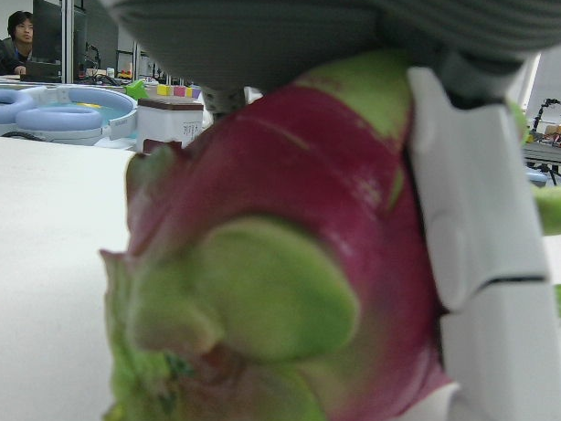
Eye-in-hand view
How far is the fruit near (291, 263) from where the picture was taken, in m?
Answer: 0.072 m
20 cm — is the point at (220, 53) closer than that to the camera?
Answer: yes
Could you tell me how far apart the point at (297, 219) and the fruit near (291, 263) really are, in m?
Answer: 0.008 m
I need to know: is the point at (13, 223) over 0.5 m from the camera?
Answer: no
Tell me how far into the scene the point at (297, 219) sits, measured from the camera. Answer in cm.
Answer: 7.2 cm
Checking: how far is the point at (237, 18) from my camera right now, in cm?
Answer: 7.6 cm
